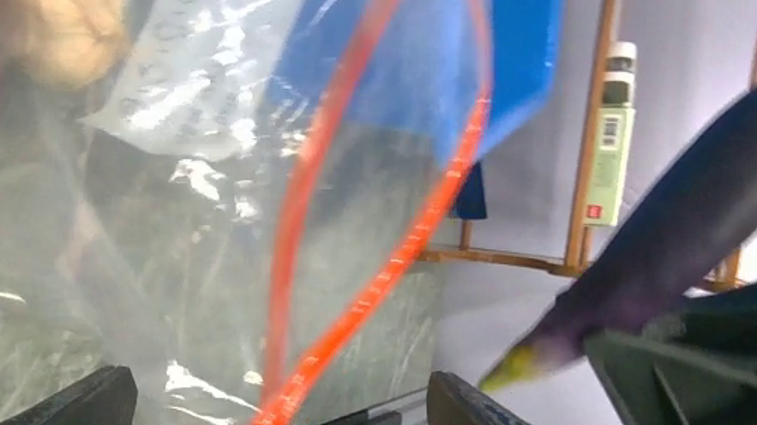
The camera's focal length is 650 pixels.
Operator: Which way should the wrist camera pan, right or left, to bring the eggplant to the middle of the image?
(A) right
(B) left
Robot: A
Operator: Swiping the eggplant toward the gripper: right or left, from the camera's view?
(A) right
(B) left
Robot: B
